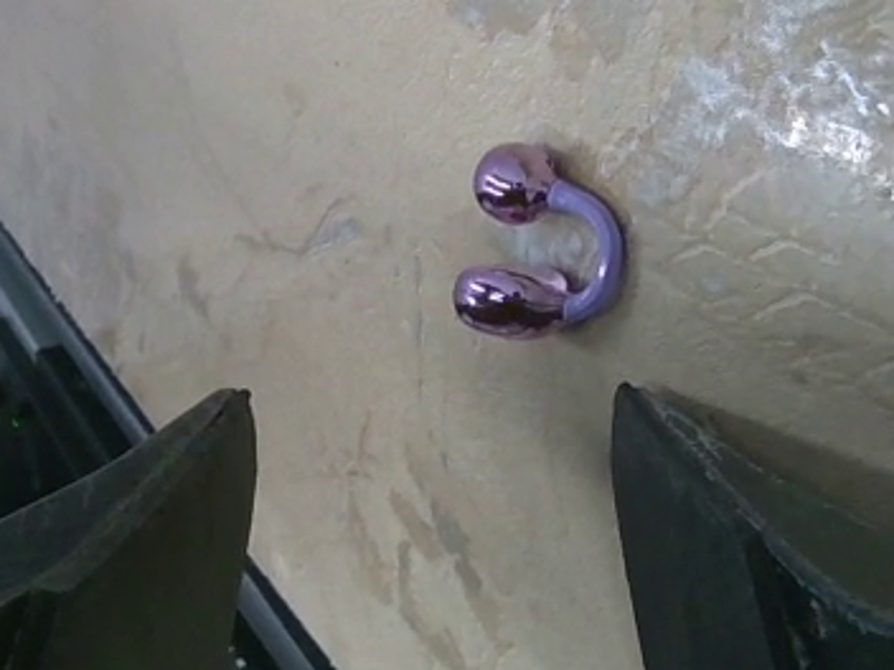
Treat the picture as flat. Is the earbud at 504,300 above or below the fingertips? Above.
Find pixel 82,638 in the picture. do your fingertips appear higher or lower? Higher.
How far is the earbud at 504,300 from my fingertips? 0.019 metres.
